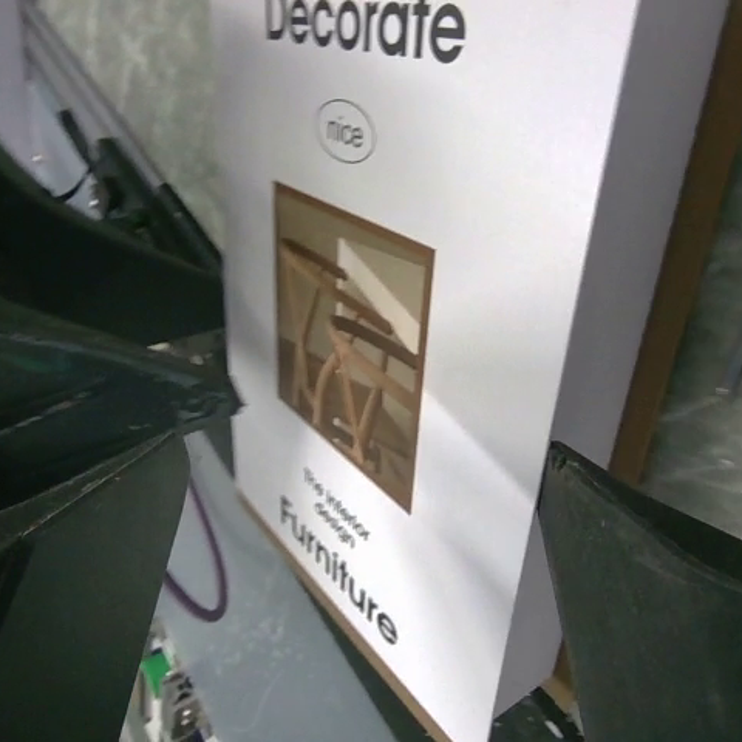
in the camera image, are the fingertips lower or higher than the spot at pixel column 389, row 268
lower
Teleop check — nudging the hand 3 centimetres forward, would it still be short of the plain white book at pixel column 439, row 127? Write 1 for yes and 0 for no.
1
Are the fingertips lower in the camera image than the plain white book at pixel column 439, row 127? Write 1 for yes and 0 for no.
1
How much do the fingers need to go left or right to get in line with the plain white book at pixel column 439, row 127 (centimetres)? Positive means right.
1.8
